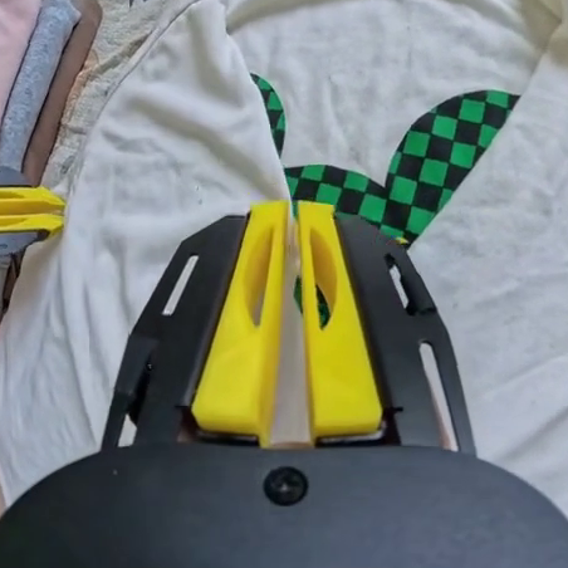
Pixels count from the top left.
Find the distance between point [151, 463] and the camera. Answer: 5.3 centimeters
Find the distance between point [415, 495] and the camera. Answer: 4.9 centimeters
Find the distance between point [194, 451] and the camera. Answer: 5.5 centimeters
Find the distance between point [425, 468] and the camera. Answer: 5.2 centimeters
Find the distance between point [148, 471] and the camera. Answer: 5.2 centimeters
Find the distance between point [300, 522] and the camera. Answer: 4.7 centimeters
